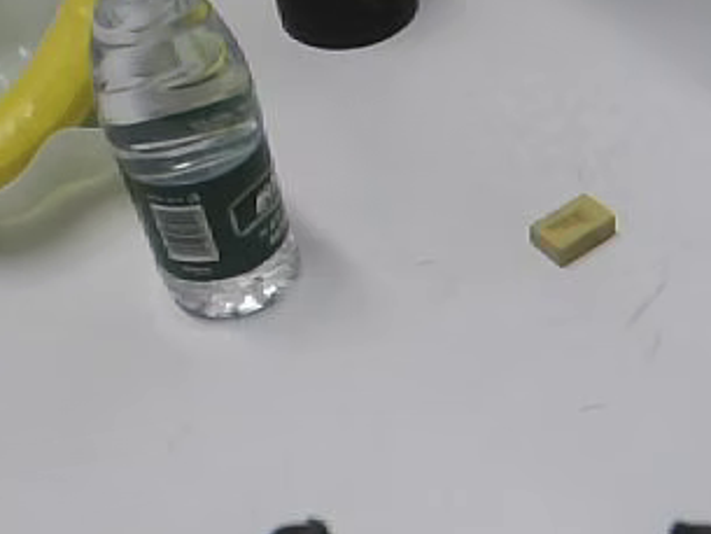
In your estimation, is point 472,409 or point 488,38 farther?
point 488,38

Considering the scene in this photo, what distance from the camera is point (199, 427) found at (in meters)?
0.455

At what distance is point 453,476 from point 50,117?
27.1 cm

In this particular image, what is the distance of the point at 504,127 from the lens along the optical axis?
0.559 metres

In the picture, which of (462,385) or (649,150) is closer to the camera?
(462,385)

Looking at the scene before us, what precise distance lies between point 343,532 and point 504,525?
5.8cm

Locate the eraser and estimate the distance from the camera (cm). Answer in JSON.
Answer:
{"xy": [569, 225], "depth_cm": 48.8}

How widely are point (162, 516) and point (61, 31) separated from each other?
0.869 feet

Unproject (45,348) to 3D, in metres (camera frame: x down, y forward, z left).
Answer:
(0.035, 0.498, 0.129)

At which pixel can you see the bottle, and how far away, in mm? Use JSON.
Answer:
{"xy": [192, 131], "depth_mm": 428}

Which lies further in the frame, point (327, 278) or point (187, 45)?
point (327, 278)

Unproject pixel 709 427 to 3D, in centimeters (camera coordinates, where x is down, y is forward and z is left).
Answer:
(6.0, 41.8, -13.2)

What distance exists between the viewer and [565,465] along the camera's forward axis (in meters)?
0.416

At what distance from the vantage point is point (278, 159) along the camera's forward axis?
0.567 m

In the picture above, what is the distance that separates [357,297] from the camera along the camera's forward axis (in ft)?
1.618

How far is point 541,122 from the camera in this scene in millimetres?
558

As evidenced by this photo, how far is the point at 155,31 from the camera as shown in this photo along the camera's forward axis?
1.342ft

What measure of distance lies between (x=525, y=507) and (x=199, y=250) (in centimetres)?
16.4

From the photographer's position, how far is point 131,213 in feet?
1.819
